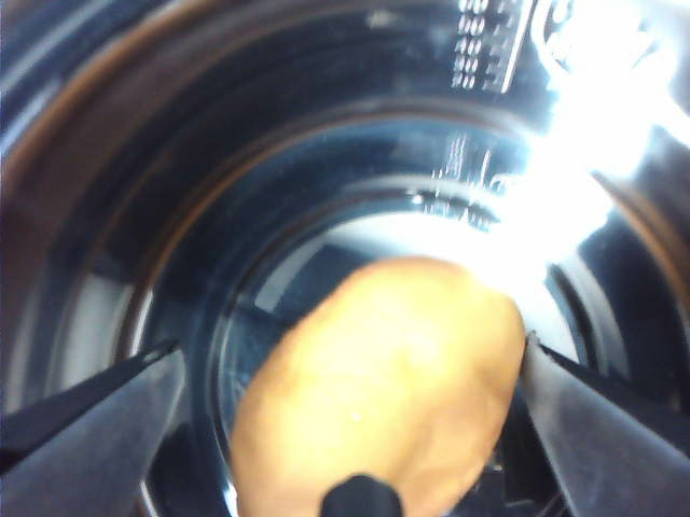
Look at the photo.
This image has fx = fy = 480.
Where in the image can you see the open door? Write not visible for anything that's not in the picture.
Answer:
not visible
